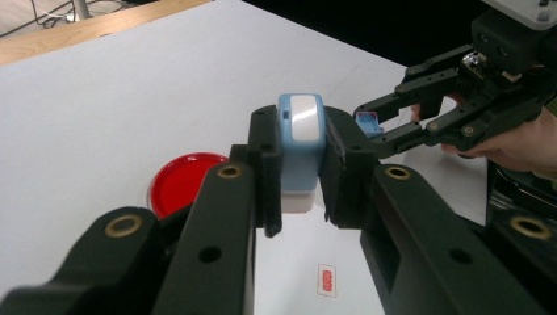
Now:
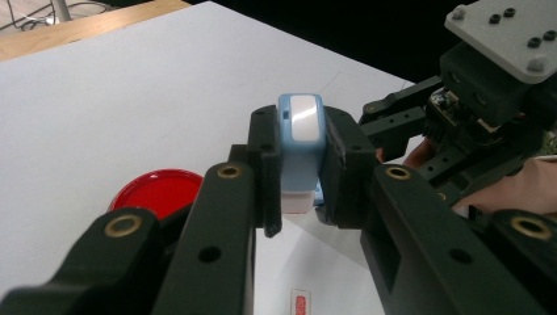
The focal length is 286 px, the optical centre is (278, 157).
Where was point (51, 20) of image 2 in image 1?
[71, 17]
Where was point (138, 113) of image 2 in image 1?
[169, 102]
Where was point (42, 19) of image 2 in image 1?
[62, 16]
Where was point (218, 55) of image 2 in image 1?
[241, 48]
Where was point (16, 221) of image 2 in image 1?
[69, 196]
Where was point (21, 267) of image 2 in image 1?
[77, 236]
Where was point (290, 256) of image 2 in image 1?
[317, 234]
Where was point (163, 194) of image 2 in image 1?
[199, 175]
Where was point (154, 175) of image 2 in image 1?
[190, 157]
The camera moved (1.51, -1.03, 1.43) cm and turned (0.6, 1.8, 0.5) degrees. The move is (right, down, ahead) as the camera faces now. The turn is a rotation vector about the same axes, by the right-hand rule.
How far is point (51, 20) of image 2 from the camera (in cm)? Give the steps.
Same point in image 1: (71, 17)
Lens distortion: small
With the camera's turn undone = (71, 17) rotated by (-0.6, -1.8, -0.5) degrees = (57, 19)
Parallax in x = 57 − 51 = 6 px, too small to triangulate
Depth by eye ≈ 149.1 cm
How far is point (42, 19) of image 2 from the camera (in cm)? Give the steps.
Same point in image 1: (62, 16)
Lens distortion: small
With the camera's turn undone = (62, 16) rotated by (-0.6, -1.8, -0.5) degrees = (47, 18)
Parallax in x = 47 − 42 = 5 px, too small to triangulate
Depth by eye ≈ 149.6 cm
